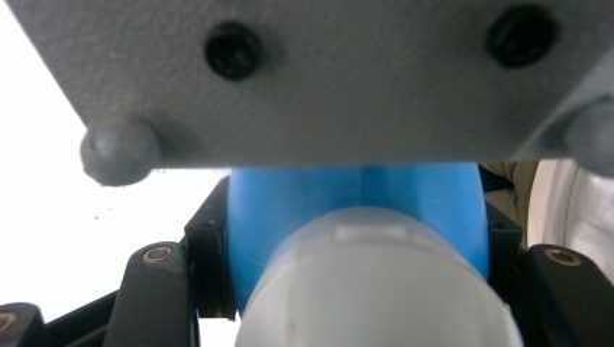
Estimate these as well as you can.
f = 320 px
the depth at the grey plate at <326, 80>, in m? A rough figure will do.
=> Somewhere near 0.05m.
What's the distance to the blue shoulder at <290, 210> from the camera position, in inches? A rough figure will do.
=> Estimated at 3in.
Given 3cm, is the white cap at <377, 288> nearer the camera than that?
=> No.
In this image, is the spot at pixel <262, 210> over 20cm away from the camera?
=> No.
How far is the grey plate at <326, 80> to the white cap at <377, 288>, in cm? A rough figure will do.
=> I'd say 4cm.
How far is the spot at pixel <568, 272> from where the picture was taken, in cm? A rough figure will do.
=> 7cm.
